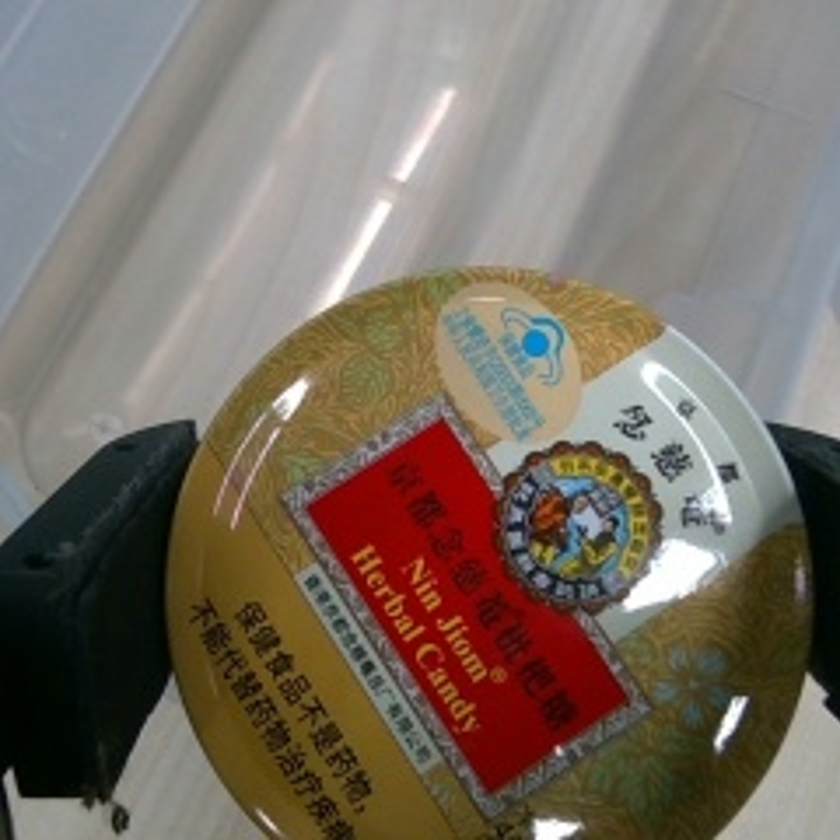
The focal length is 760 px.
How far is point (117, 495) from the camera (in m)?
0.077
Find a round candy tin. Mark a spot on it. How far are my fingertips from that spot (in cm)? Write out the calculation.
Where the fingertips would meet: at (471, 470), depth ≈ 11.4 cm
Round candy tin: at (491, 603), depth ≈ 7.7 cm
Forward = object depth - fingertip depth = 7.7 - 11.4 = -3.7 cm
Right of the fingertips ≈ -0.1 cm
Down from the fingertips ≈ 1.1 cm
Straight-line distance = √(forward² + right² + down²) = √((-3.7)² + (-0.1)² + 1.1²) = 3.9 cm
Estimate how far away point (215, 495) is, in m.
0.080
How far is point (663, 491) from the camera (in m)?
0.079
